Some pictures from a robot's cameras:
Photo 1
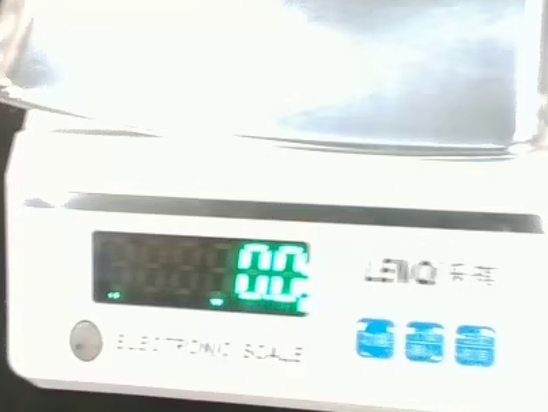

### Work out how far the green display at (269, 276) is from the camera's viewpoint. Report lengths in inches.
10.9 inches

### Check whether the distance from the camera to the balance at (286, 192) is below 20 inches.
yes

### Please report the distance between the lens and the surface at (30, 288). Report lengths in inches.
11.5 inches

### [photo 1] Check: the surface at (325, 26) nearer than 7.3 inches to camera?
no

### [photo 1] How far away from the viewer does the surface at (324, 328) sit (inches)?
10.8 inches

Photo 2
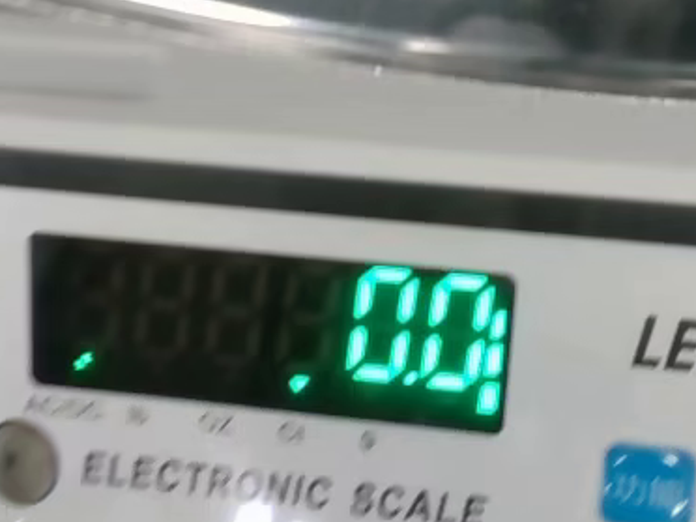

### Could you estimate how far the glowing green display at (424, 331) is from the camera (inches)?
6.8 inches

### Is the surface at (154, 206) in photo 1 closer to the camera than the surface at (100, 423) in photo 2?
no

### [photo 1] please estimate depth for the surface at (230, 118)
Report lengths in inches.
11.1 inches

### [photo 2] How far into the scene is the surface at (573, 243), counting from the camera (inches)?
6.6 inches

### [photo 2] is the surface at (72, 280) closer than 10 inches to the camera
yes

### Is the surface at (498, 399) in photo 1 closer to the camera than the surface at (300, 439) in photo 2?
no

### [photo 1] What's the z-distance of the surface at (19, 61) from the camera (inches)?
11.6 inches

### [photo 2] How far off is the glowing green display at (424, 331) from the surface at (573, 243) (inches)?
1.0 inches

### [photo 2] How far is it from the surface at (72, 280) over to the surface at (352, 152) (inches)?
2.0 inches

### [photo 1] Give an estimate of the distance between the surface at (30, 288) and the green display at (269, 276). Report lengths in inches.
3.3 inches

